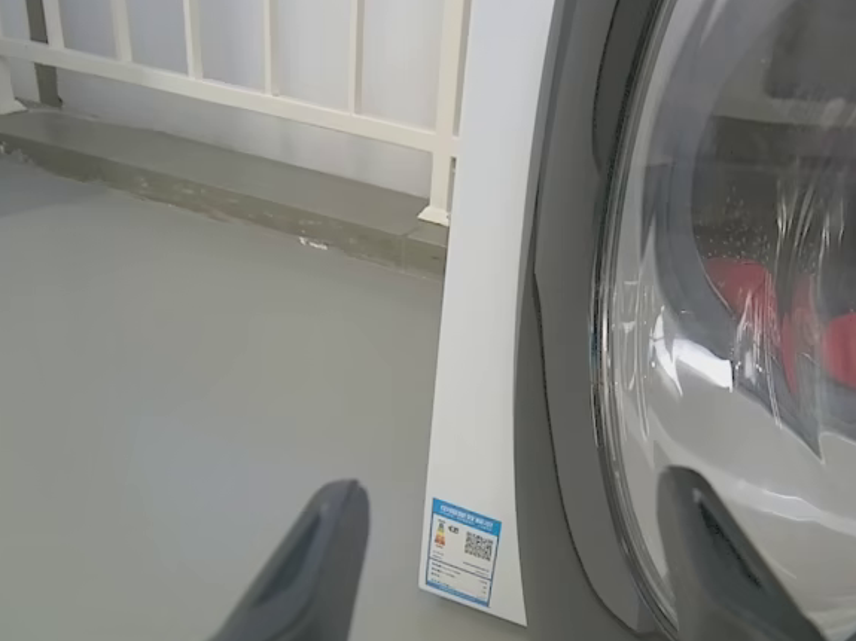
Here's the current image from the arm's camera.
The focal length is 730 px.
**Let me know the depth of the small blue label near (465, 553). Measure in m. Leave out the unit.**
0.626

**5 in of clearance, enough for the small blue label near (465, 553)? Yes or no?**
Yes

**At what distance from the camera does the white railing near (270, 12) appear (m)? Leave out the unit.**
1.178

